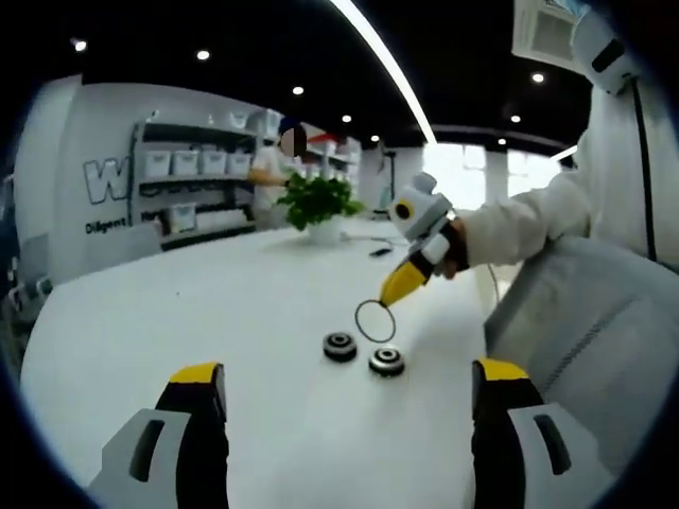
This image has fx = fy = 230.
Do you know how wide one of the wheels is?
1.6 in

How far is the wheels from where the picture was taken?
10.2 in

